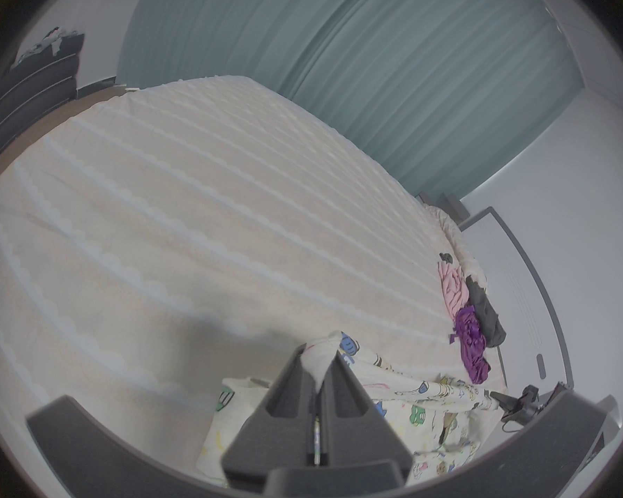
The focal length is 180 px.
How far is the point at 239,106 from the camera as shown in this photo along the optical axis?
1.522 ft

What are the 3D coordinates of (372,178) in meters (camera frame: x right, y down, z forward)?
(0.261, -0.306, 0.739)

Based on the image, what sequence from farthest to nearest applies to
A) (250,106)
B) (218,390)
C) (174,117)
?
(250,106)
(174,117)
(218,390)

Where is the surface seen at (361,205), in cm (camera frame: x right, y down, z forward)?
(14.4, -12.8, 51.0)

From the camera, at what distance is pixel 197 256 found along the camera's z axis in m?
0.185

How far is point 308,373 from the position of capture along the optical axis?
0.065 meters

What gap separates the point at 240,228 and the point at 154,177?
14.9 cm

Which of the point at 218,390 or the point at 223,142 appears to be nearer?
the point at 218,390

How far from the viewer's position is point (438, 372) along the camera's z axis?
303mm

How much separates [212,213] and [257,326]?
0.511 feet

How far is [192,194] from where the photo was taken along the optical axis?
0.725 ft

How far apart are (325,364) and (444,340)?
52.2 centimetres

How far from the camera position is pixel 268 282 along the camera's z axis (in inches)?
8.62

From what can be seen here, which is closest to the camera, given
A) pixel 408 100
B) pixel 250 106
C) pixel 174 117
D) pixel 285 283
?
pixel 285 283

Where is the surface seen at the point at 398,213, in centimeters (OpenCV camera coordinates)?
(35.3, -14.5, 69.0)

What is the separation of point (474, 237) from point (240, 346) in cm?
177.4

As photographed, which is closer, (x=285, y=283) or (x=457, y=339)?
(x=285, y=283)

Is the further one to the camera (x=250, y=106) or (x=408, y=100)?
(x=408, y=100)

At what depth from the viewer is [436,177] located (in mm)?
1368

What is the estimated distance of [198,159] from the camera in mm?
260

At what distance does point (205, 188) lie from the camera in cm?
24.0

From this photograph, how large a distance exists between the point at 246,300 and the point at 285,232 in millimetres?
127

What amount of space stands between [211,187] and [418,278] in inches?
21.34
